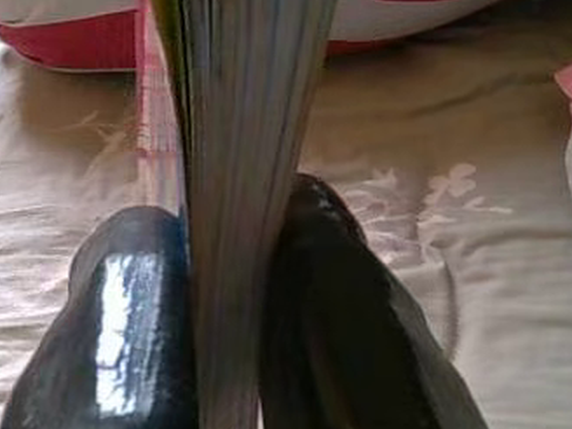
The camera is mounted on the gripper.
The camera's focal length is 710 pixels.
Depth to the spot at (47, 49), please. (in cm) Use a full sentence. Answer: From the viewpoint of this photo, the spot at (47, 49) is 70.9 cm away.
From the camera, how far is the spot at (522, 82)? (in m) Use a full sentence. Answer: The distance between the lens and the spot at (522, 82) is 0.635 m.
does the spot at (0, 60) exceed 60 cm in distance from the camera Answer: Yes.
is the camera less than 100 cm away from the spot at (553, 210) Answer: Yes.
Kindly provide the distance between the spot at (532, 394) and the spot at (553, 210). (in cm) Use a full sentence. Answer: Taking depth into account, the spot at (532, 394) and the spot at (553, 210) are 15.8 cm apart.
